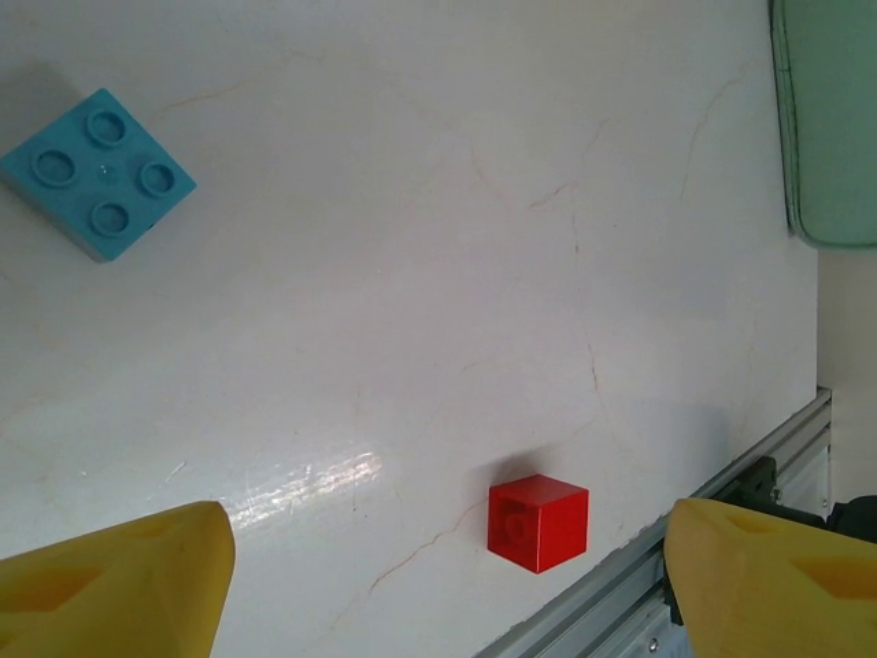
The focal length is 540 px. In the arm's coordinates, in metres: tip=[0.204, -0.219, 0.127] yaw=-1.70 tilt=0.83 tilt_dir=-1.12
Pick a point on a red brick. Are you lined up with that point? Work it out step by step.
Red brick: pixel (537, 521)
Spot straight below the gripper: (219, 428)
Gap right in the image ≈ 0.128 m
Gap up in the image ≈ -0.057 m
Image right, in the arm's axes = (cos(yaw), sin(yaw)) = (cos(-1.70), sin(-1.70)) = (-0.129, -0.992)
Image up, in the arm's axes = (-sin(yaw), cos(yaw)) = (0.992, -0.129)
Move = gap right × image right + gap up × image up = 0.128 × (-0.129, -0.992) + (-0.057) × (0.992, -0.129) = (-0.073, -0.120) m
Goal = tip + move = (0.204, -0.219) + (-0.073, -0.120) = (0.131, -0.339) m
Length of the move = √((-0.073)² + (-0.120)²) = 0.140 m
Lined up (within 0.02 m)? 0.140 ≥ 0.02, so no
